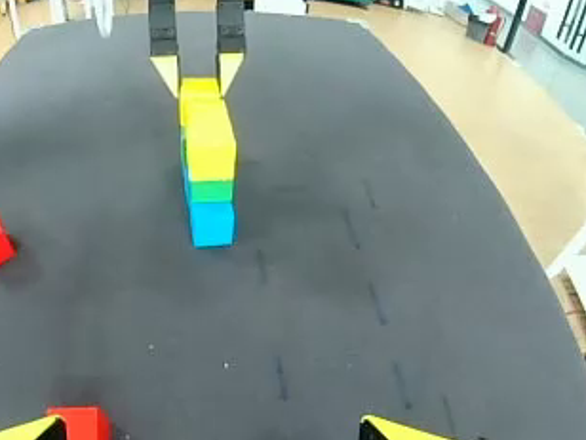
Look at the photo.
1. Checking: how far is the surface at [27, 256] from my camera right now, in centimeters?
27 centimeters.
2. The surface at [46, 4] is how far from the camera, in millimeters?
Depth: 3004 millimeters.
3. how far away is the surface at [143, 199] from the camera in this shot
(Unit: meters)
Around 0.33 meters.
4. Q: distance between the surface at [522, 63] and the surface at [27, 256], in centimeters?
That's roughly 483 centimeters.
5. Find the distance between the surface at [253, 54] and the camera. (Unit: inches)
Its depth is about 23 inches.
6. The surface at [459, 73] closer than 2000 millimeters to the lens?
No.
